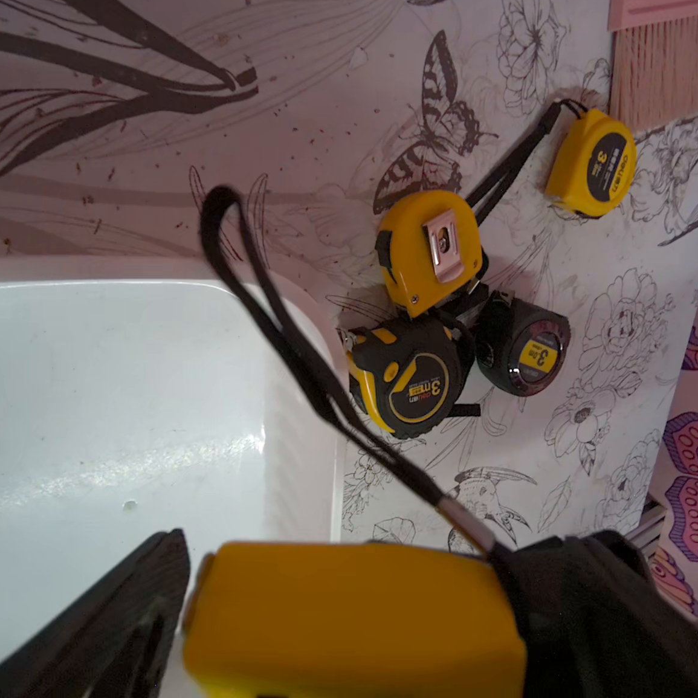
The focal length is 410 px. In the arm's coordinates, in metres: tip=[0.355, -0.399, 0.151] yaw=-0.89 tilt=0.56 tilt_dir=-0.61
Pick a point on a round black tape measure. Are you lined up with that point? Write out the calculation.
Round black tape measure: pixel (521, 333)
Spot straight below the gripper: (240, 360)
Offset right in the picture ≈ 0.158 m
Offset up in the picture ≈ -0.004 m
Picture right, in the arm's axes = (cos(yaw), sin(yaw)) = (cos(-0.89), sin(-0.89)) = (0.629, -0.777)
Picture up, in the arm's axes = (-sin(yaw), cos(yaw)) = (0.777, 0.629)
Move = offset right × picture right + offset up × picture up = 0.158 × (0.629, -0.777) + (-0.004) × (0.777, 0.629) = (0.096, -0.125) m
New position = tip + move = (0.355, -0.399) + (0.096, -0.125) = (0.451, -0.524) m
Distance to move = √(0.096² + (-0.125)²) = 0.158 m
Lined up (within 0.02 m)? 0.158 ≥ 0.02, so no
